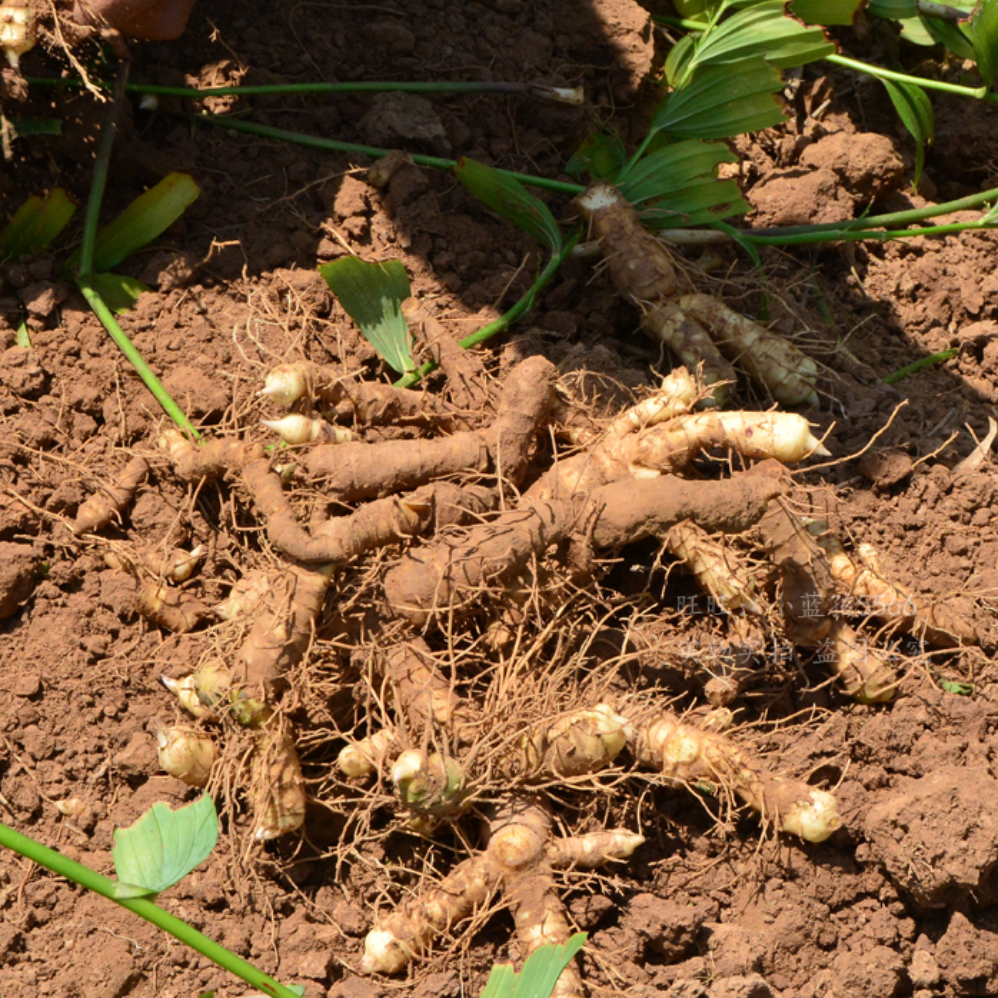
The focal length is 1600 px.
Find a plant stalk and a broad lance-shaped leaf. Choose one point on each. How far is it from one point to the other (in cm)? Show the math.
Plant stalk: at (335, 86), depth ≈ 84.1 cm
Broad lance-shaped leaf: at (762, 39), depth ≈ 85.8 cm
Gap in the image plane ≈ 22.9 cm
Depth gap = 85.8 - 84.1 = 1.7 cm
Straight-line distance = sqrt(gap in the image plane^2 + depth gap^2) = sqrt(22.9^2 + 1.7^2) = 23.0 cm
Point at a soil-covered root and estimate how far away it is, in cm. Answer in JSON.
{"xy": [568, 522], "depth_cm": 71.6}
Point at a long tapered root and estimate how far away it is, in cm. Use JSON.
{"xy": [734, 777], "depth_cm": 69.5}
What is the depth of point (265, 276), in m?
0.798
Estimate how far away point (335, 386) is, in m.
0.739
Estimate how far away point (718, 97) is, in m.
0.845
